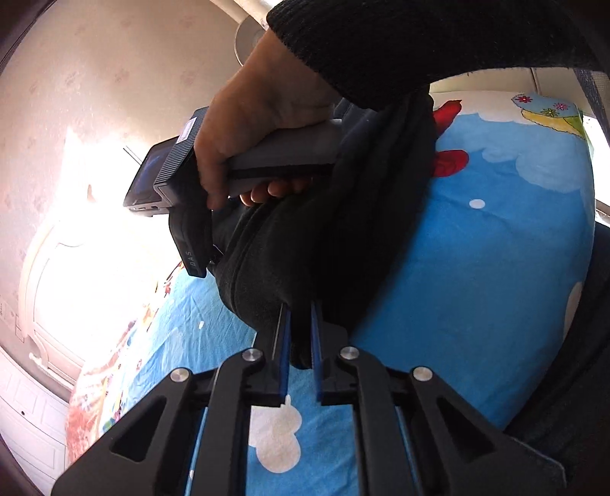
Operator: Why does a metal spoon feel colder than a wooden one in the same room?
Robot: Metal conducts heat away from your hand faster than wood does.
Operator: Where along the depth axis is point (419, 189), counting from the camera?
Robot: roughly 159 mm
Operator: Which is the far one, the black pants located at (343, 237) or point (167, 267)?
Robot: point (167, 267)
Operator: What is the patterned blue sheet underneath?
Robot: The blue sheet is under the black cloth item.
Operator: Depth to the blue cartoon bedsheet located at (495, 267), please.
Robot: roughly 103 mm
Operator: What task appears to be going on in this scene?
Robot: Handling or folding clothing on a bed
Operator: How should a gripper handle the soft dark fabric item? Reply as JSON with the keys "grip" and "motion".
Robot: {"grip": "pinch a fold firmly", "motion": "lift slowly and avoid snagging"}
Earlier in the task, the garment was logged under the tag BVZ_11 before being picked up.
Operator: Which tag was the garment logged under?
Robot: BVZ_11
